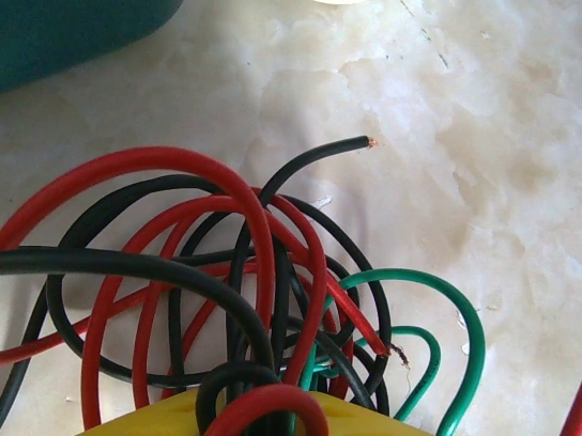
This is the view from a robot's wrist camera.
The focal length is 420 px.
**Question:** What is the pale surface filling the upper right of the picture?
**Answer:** It's a cream-coloured, marbled surface, like a floor or countertop.

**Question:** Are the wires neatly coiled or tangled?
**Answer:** Loosely tangled together

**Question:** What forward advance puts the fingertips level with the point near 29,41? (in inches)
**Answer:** 1.6 inches

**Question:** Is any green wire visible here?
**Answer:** Yes, toward the lower right.

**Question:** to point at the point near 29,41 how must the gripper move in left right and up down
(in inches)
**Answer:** Left by 2.1 inches, up by 2.9 inches

